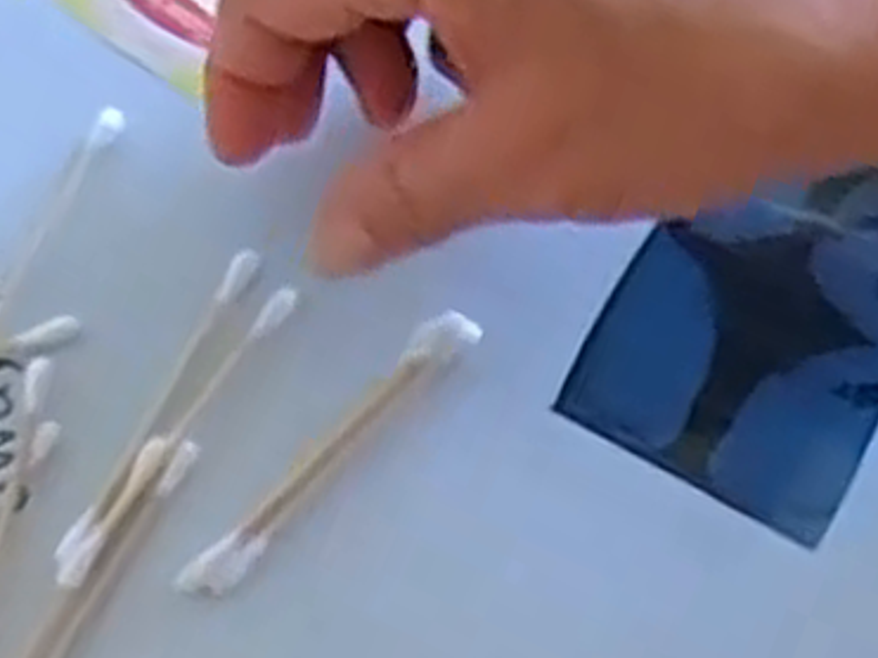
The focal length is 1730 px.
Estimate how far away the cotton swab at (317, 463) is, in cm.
34.1
